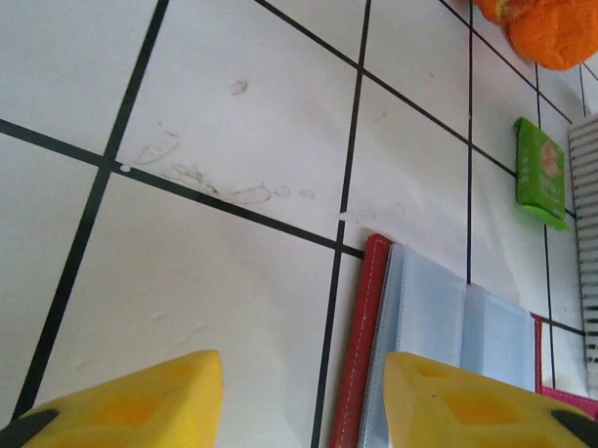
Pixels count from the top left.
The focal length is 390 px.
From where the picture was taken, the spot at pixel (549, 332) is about 271 millimetres away.
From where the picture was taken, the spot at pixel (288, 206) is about 164 millimetres away.
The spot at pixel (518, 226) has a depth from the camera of 273 millimetres.
